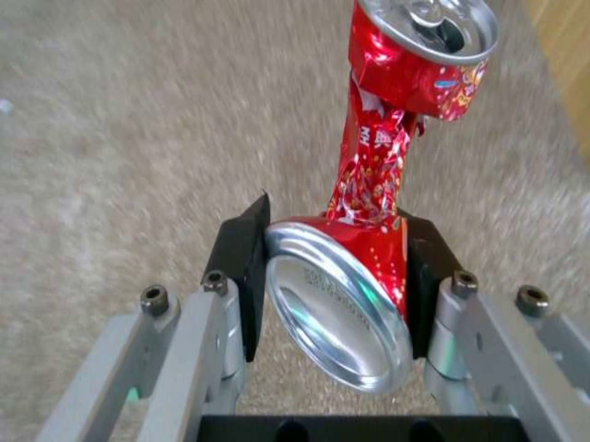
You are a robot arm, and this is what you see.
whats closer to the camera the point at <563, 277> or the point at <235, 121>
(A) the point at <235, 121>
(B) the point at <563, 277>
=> B
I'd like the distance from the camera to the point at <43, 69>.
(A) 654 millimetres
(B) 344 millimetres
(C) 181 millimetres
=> B
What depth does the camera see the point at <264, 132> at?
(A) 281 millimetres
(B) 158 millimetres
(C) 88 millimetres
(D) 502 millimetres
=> A
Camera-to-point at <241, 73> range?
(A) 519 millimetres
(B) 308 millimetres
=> B
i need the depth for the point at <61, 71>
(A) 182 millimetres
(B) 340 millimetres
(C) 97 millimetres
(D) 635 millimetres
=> B
